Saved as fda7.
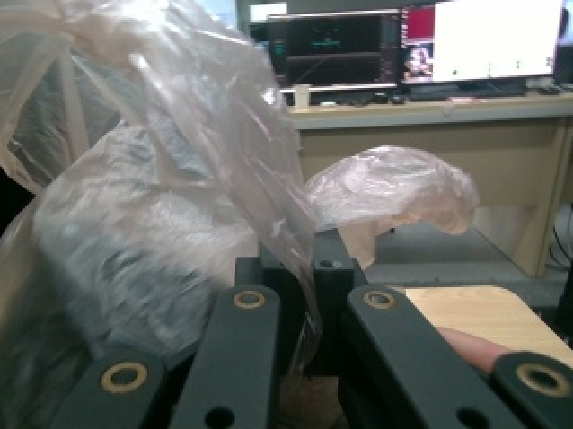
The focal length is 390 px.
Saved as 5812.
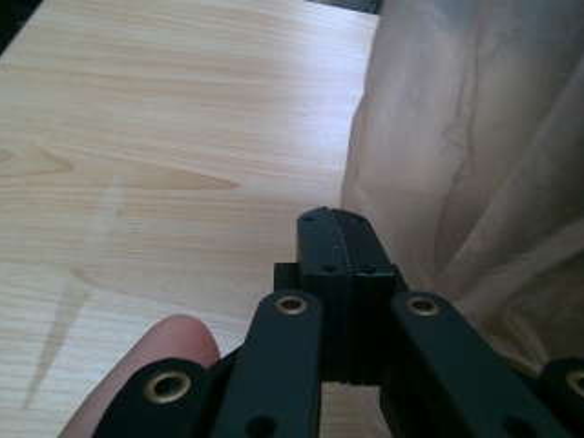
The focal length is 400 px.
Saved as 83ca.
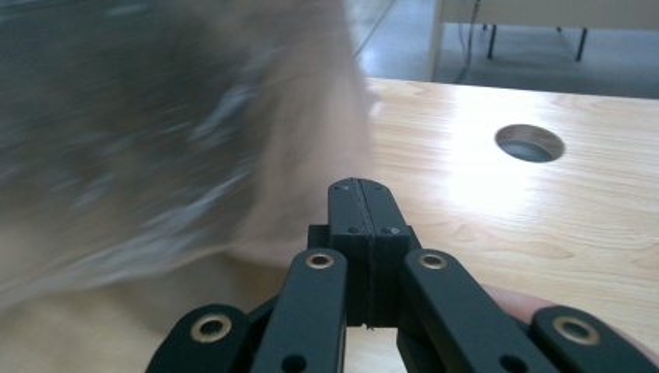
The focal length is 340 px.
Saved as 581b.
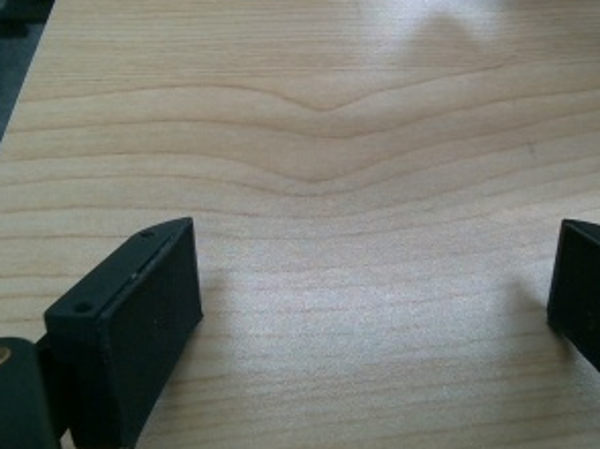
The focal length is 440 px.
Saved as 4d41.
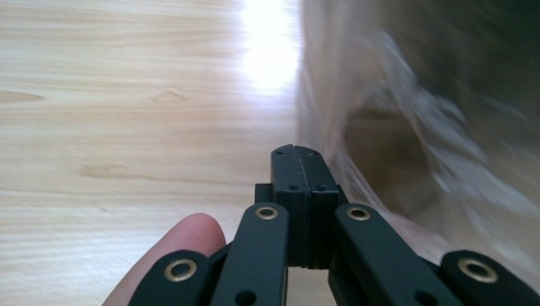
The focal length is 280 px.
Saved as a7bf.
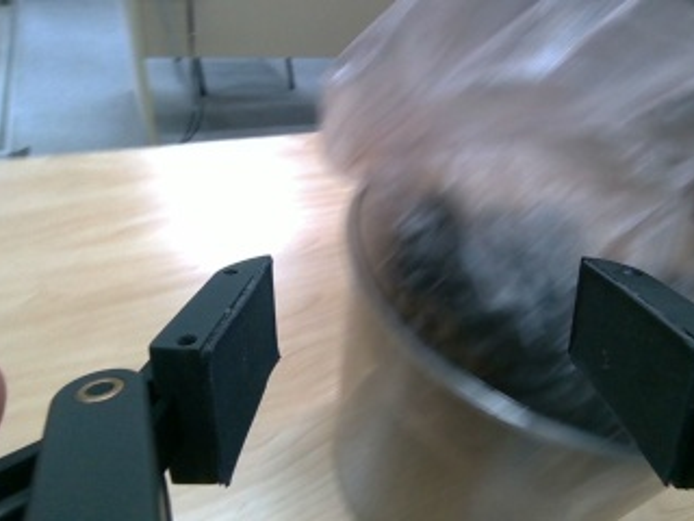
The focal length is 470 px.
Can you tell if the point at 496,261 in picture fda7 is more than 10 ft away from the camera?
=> Nope
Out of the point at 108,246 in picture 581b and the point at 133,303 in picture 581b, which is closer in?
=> point at 133,303 in picture 581b
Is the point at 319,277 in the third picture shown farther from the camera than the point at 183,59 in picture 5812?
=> Nope
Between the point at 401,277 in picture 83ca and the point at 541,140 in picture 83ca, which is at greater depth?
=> point at 541,140 in picture 83ca
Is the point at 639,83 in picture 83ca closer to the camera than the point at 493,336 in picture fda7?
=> Nope
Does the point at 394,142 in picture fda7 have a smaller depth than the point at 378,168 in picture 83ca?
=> Nope
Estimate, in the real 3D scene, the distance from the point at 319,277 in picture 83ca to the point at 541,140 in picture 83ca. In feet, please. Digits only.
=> 1
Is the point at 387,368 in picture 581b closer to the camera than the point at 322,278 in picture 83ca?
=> Nope
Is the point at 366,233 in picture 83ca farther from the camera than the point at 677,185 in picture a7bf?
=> Nope
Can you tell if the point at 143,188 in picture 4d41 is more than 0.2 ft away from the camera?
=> Yep
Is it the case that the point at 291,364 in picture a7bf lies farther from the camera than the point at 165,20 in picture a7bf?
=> Nope
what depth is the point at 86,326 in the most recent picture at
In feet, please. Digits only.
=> 1
